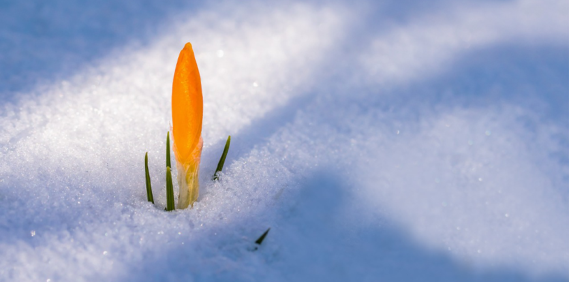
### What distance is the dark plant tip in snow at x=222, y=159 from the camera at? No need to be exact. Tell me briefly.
27 cm or so.

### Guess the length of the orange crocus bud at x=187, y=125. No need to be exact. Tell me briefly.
Maybe 6 cm.

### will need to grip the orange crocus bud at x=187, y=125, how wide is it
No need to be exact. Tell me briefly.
1 cm

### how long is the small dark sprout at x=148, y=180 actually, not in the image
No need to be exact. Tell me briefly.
I'd guess 2 cm.

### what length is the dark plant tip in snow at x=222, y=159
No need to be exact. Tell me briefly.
Maybe 2 cm.

